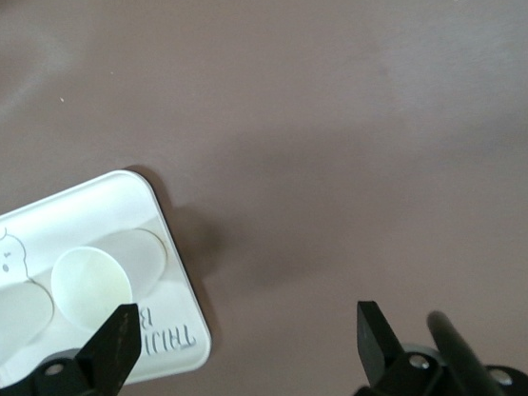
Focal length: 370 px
To drop the white cup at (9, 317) out of the shot soonest, which way should the camera pan, right or left? right
Suppose the white cup gets flicked horizontally so it crosses the whole picture before leaving. Does it go left or right? right
